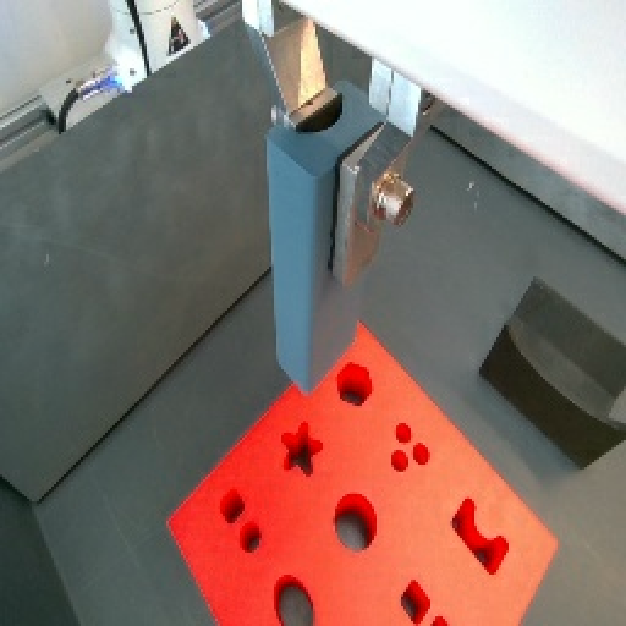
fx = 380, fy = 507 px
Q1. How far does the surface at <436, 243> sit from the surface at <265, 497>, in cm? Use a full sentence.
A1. The surface at <436, 243> lies at a distance from the surface at <265, 497> of about 33 cm.

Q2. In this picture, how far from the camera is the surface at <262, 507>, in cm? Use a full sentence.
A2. In this image, the depth of the surface at <262, 507> is roughly 32 cm.

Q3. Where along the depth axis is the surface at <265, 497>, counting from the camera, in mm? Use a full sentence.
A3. The range from the camera to the surface at <265, 497> is 328 mm.

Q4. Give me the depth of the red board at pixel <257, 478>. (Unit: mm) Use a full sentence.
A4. Relative to the camera, the red board at pixel <257, 478> sits at a depth of 335 mm.

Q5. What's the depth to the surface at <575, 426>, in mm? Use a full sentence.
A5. From the lens, the surface at <575, 426> is about 359 mm away.

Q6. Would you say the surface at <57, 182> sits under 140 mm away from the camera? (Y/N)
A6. N

